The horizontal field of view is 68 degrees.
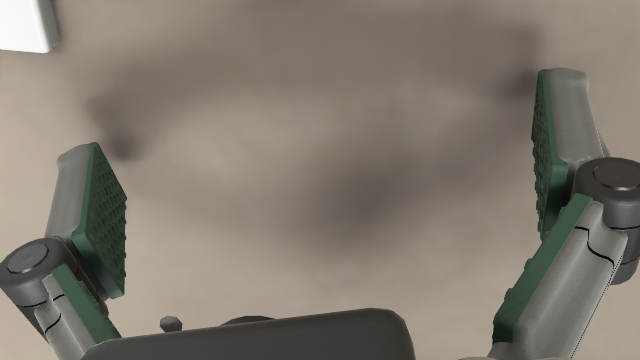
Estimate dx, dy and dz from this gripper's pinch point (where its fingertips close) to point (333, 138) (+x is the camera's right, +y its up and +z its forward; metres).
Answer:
(0.007, 0.002, 0.020)

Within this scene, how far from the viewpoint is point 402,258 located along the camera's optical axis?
21.6 cm

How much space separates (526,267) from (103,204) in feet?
0.38

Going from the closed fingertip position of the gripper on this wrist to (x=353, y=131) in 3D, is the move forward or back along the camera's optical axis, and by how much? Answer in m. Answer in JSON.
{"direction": "forward", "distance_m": 0.019}

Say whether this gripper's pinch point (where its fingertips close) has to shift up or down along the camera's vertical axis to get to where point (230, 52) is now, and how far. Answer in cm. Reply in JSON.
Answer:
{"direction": "up", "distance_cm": 2.8}

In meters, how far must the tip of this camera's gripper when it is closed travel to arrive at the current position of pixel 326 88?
0.02

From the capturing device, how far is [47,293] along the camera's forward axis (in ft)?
0.36

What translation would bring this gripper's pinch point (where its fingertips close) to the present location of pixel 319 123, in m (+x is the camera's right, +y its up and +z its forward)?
(0.001, 0.007, 0.016)

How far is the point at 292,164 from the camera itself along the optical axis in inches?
7.27

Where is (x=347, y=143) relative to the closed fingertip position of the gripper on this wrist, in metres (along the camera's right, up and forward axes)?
(0.012, 0.000, 0.022)

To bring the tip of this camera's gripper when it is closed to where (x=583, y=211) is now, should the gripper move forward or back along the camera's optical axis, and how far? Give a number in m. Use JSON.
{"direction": "back", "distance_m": 0.063}

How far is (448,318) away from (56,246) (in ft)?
0.62

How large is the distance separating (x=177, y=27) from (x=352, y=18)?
56 mm

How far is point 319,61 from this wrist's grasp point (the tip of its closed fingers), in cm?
2.6

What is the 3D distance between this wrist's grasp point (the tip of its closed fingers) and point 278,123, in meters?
0.02

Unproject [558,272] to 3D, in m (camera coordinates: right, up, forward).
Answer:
(0.042, -0.016, 0.085)

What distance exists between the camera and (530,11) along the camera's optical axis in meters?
0.15

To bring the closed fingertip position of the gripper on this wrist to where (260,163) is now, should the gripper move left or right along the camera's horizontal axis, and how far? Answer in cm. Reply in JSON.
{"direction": "left", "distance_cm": 2.1}

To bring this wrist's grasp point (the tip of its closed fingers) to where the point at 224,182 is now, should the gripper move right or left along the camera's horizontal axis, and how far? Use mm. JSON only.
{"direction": "left", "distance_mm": 36}

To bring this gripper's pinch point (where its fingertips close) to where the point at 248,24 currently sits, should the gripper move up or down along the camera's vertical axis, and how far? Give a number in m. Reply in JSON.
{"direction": "up", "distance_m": 0.036}
